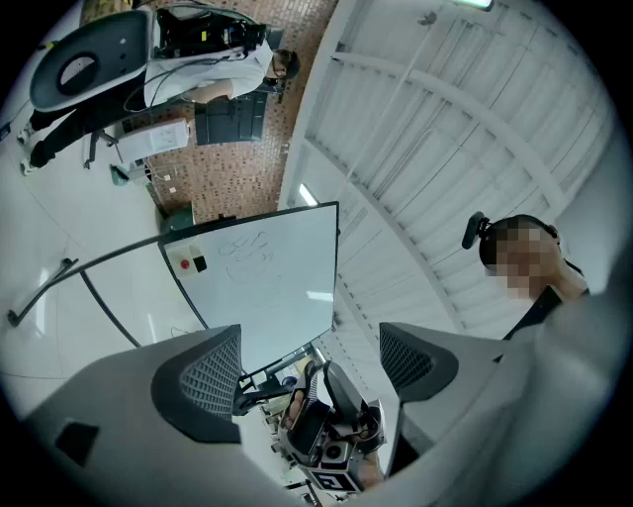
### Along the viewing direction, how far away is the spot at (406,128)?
around 1.2 m

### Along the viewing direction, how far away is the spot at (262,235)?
around 0.7 m

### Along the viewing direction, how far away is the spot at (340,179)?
around 2.1 m

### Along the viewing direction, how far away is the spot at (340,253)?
around 2.9 m

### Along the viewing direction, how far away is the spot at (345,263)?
around 2.9 m

